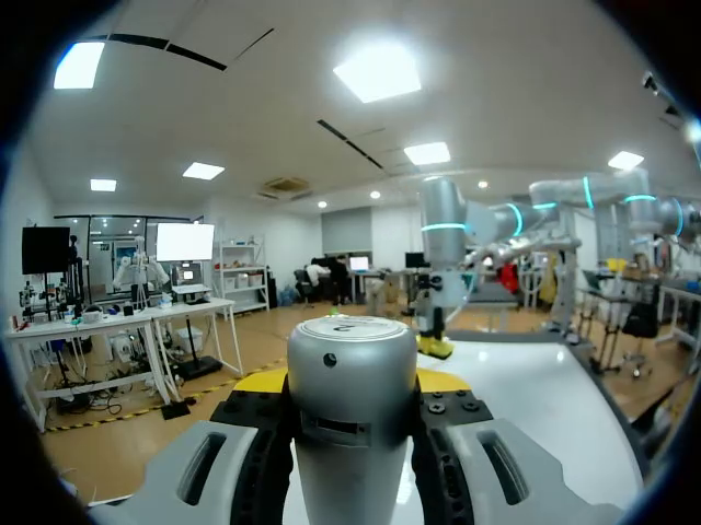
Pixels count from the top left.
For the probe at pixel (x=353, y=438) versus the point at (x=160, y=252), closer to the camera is the probe at pixel (x=353, y=438).
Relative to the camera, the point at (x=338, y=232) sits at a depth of 5.71 metres.
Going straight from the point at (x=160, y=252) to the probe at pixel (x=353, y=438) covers 2.31 metres.
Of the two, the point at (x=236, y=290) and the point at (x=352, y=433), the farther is the point at (x=236, y=290).
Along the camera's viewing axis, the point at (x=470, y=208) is 0.48 metres out.
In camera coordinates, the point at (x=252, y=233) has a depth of 4.83 metres.
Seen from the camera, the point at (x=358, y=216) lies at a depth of 5.49 metres.
